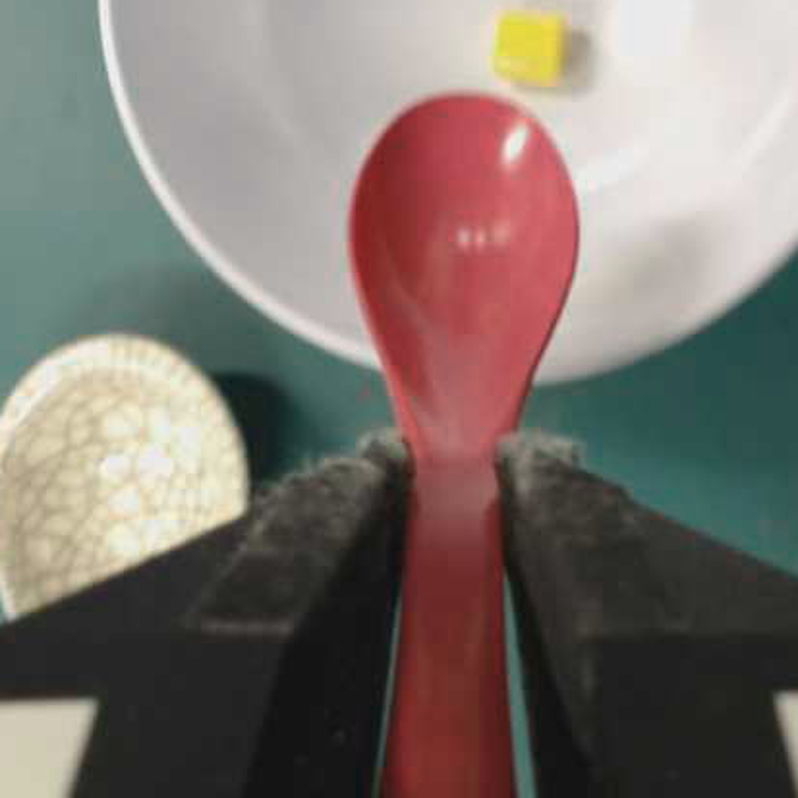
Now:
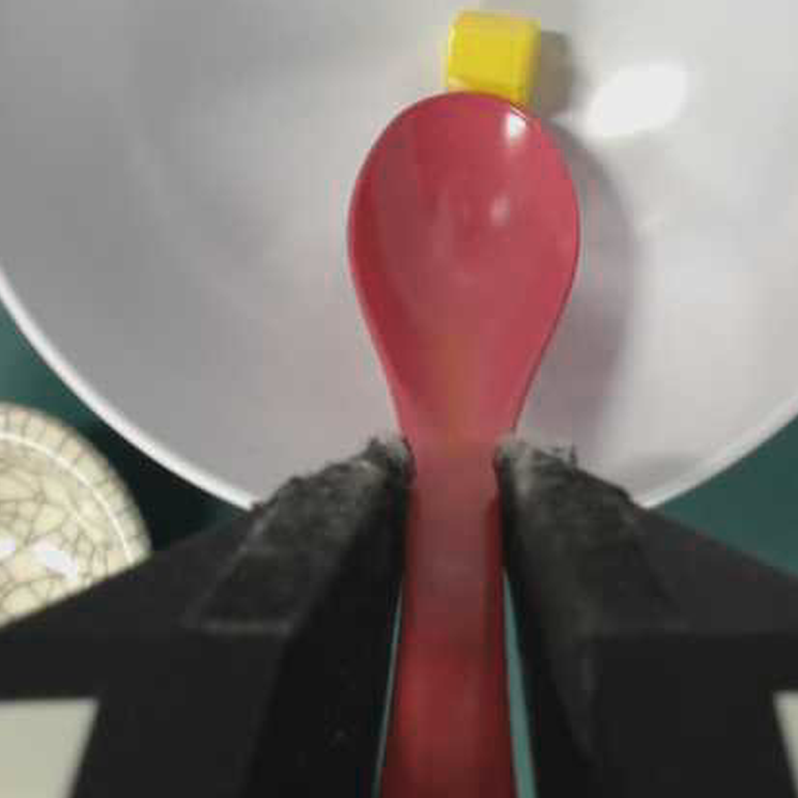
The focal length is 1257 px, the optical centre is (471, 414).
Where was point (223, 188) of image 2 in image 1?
[317, 148]
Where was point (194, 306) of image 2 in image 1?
[298, 224]
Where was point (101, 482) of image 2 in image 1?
[205, 398]
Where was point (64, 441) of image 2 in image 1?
[174, 366]
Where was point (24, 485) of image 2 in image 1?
[130, 422]
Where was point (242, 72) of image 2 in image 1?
[333, 63]
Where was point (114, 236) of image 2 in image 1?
[239, 165]
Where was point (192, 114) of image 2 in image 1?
[294, 91]
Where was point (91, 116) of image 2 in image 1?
[222, 77]
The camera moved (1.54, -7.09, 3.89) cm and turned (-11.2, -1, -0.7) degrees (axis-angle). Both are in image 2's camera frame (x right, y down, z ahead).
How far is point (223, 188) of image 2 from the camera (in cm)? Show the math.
In image 1: (317, 148)
Lens distortion: small
With the camera's turn undone = (317, 148) rotated by (11.2, 1, 0.7) degrees = (335, -124)
Shift in y = -124 − 188 = -312 px
Pixels from centre = -124 − 414 = -538 px
Depth = (focal length × move down − pixels from centre × move ahead) / shift = (1257 × (-7.09) − (-538) × 3.89) / (-312) = (-8912.13 − (-2092.82)) / (-312) = -6819.31 / (-312) = 21.9 cm
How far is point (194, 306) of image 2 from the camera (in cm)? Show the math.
In image 1: (298, 224)
Lens distortion: small
With the camera's turn undone = (298, 224) rotated by (11.2, 1, 0.7) degrees = (316, -40)
Shift in y = -40 − 306 = -346 px
Pixels from centre = -40 − 414 = -454 px
Depth = (focal length × move down − pixels from centre × move ahead) / shift = (1257 × (-7.09) − (-454) × 3.89) / (-346) = (-8912.13 − (-1766.06)) / (-346) = -7146.07 / (-346) = 20.7 cm
